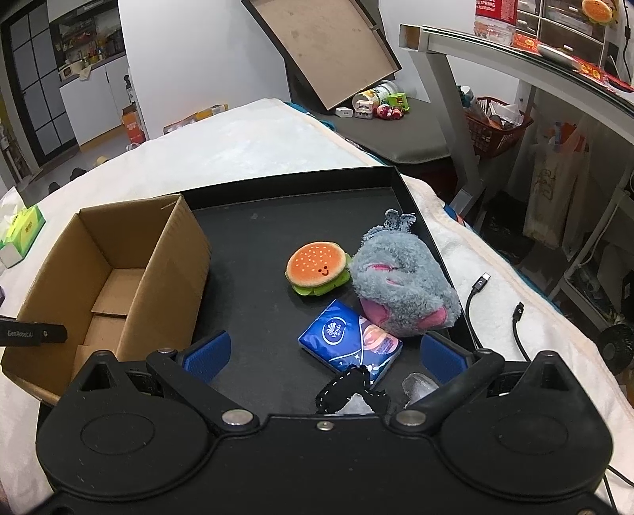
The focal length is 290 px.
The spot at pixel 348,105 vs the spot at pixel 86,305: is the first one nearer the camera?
No.
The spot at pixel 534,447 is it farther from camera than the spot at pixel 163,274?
No.
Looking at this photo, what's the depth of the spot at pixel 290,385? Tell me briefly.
23.0 cm from the camera.
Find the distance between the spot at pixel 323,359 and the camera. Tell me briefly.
22.8 cm.
